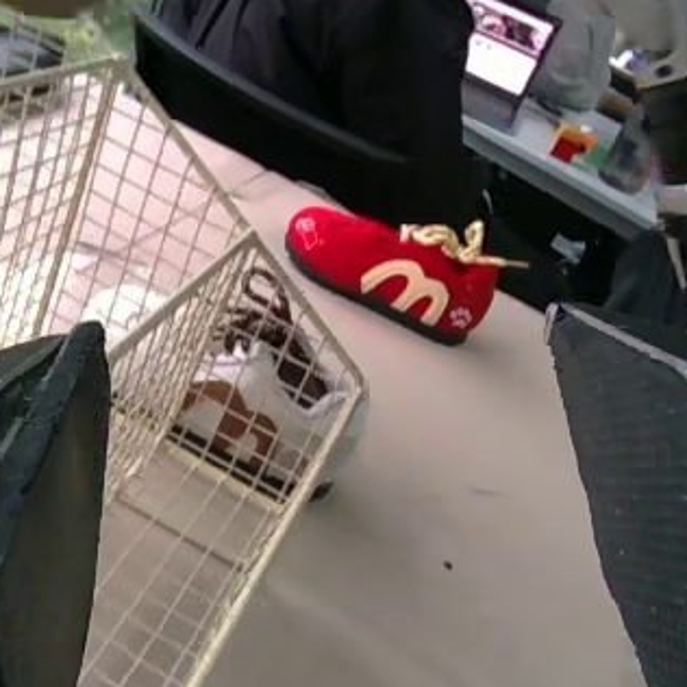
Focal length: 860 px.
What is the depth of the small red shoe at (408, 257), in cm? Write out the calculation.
Physical size ~ 15.0 cm
Endpoints: (312, 209), (493, 299)
Apparent size = sqrt((493 - 312)**2 + (299 - 209)**2) = 202 px
Depth = focal length * physical size / apparent size = 860 * 15.0 / 202 = 63.9 cm
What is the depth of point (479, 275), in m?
0.614
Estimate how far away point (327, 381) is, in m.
0.419
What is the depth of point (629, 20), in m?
0.308
